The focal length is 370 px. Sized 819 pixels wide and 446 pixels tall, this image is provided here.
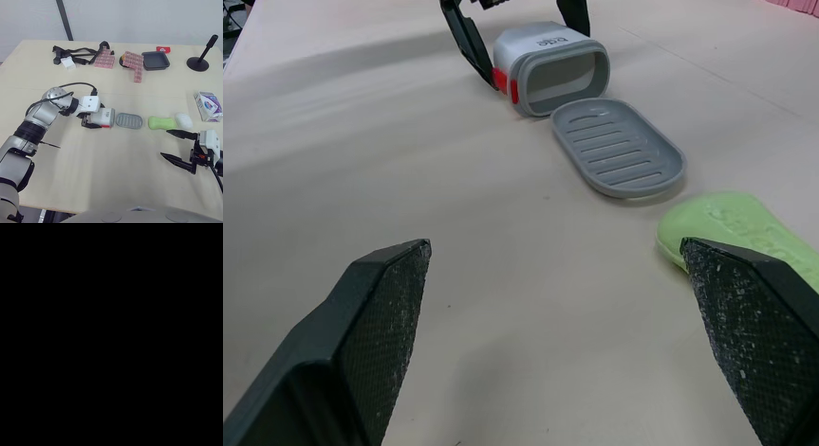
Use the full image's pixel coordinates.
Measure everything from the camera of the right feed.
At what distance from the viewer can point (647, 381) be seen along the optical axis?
120 millimetres

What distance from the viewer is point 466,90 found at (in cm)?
29.2

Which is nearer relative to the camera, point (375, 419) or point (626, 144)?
point (375, 419)

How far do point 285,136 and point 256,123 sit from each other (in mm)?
41

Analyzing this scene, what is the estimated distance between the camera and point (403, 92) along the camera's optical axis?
0.979 feet

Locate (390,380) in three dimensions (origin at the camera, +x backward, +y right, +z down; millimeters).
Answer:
(-74, -26, 31)

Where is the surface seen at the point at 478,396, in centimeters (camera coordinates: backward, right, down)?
(-12.1, -1.4, 5.7)

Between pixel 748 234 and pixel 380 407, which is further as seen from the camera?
pixel 748 234

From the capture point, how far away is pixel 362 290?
6.8 centimetres

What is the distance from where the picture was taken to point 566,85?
9.98 inches

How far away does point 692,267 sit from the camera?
3.85 inches

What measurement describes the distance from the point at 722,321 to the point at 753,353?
0.45 inches

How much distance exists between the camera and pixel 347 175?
0.223 meters

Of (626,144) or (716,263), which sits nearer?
(716,263)

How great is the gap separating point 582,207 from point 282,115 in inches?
9.99

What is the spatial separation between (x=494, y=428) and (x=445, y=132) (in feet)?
0.619

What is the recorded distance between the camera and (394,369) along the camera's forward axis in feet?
0.249

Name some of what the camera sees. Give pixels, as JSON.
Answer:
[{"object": "green bar", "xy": [739, 239]}]
